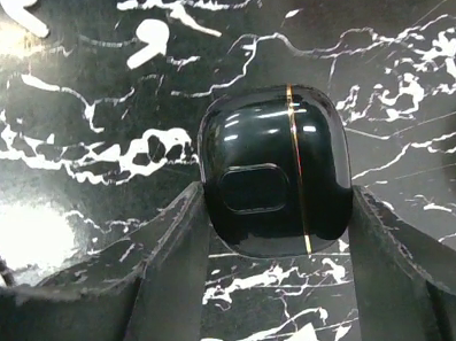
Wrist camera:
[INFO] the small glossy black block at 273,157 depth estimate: 12.6 cm
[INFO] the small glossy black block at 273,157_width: 4.3 cm
